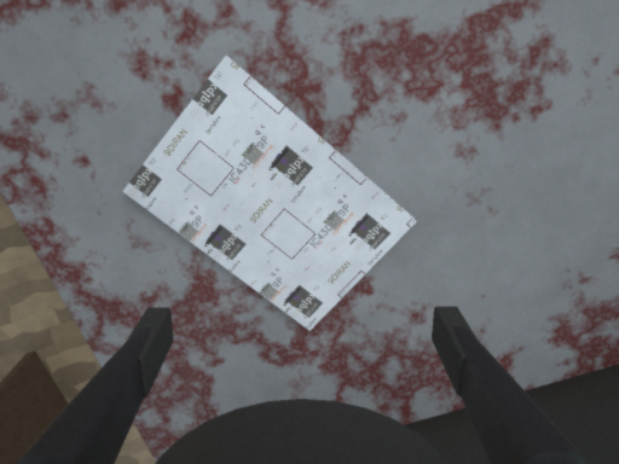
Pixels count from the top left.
(1) How far away from the fingertips is point column 470, row 460?
Solution: ~44.5 cm
(2) Say which of point column 41, row 45 and the book is closer to the gripper's fingertips.
Solution: The book
(3) Could you work out how far sideways the hand has to go to line up with point column 455, row 154?
Solution: Right by 12.8 cm
(4) How far ahead along the tool axis is point column 455, row 154 from the TCP?
Solution: ~27.4 cm
